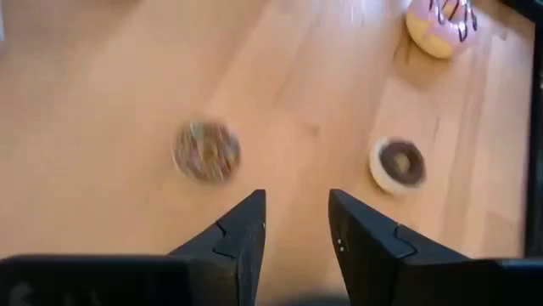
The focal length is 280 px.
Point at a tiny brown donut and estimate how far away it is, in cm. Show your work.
Pixel: (206, 152)
Endpoints: (173, 152), (239, 152)
Span in the image = 239 - 173 = 66 px
Real span ≈ 5.3 cm
Depth = focal length * real span / span in the image = 280 * 5.3 / 66 = 22.5 cm
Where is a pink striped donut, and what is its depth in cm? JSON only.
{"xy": [439, 25], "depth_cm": 28.3}
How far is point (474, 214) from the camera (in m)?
0.26
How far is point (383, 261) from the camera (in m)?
0.07
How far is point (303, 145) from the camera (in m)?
0.24
